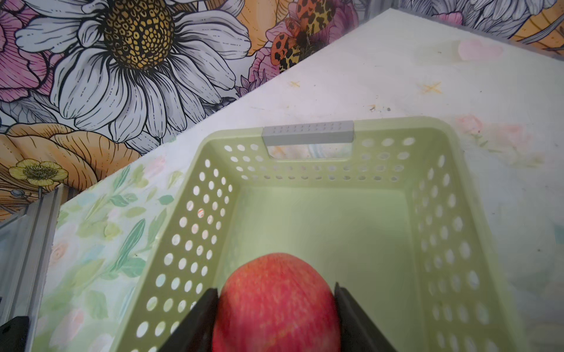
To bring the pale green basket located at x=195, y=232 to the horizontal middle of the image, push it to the right.
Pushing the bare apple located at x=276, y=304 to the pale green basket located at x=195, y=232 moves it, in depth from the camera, farther
